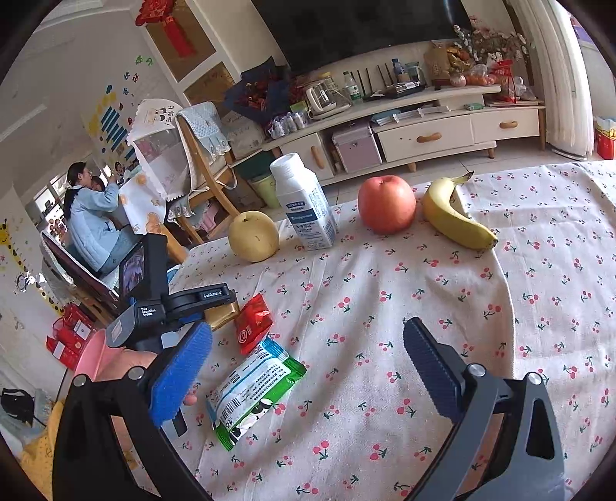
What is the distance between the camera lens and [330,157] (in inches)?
51.23

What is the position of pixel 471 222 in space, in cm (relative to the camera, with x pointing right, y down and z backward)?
(17.3, -3.5, -21.1)

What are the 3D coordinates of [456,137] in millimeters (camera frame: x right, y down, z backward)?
(795, -640, -992)

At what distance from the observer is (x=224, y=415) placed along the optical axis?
18.1 centimetres

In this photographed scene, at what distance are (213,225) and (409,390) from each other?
1945 millimetres

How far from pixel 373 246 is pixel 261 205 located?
1.545 meters

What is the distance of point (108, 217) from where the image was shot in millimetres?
1146

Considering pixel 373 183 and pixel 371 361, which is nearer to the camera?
pixel 371 361

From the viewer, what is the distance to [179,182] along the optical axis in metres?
1.230

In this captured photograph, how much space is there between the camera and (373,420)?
15.1cm

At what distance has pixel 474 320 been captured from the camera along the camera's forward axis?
167 mm

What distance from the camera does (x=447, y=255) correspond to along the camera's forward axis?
9.15 inches

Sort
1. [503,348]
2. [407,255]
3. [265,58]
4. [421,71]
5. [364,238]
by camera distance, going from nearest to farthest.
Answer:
[503,348]
[407,255]
[364,238]
[421,71]
[265,58]

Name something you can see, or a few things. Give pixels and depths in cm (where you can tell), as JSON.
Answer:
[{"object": "seated person", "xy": [92, 219]}, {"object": "red packet", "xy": [252, 321], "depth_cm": 26.2}, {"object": "banana", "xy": [454, 215], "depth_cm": 22.7}, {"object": "green-and-white wrapper", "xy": [253, 389], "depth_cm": 19.6}, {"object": "gold wrapper", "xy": [223, 314], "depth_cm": 29.2}]

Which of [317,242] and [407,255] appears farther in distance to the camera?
[317,242]

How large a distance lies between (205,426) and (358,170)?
130.8cm

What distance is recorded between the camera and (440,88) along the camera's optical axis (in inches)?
36.01

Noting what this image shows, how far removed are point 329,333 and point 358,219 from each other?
18.5 cm
